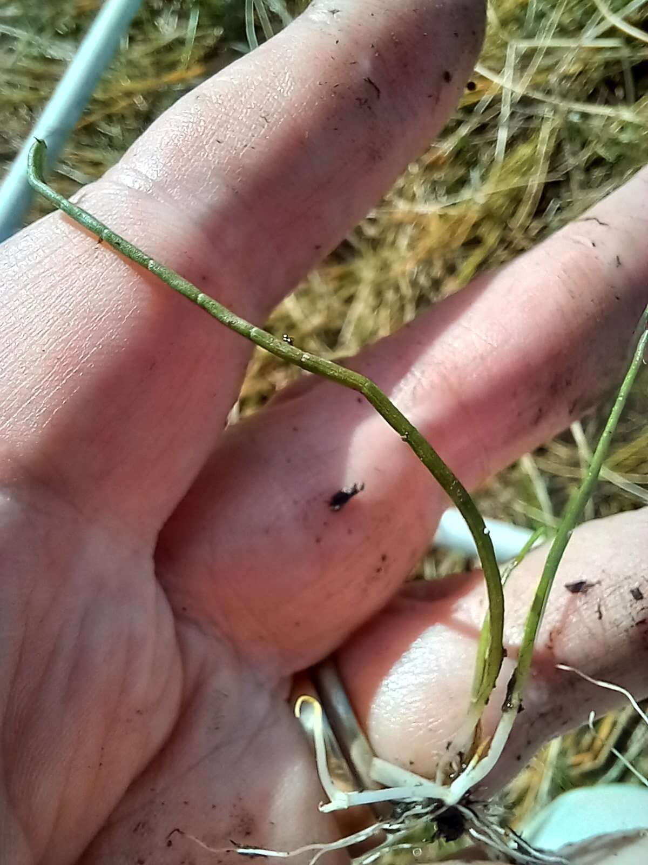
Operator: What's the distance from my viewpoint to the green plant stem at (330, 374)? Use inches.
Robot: 7 in
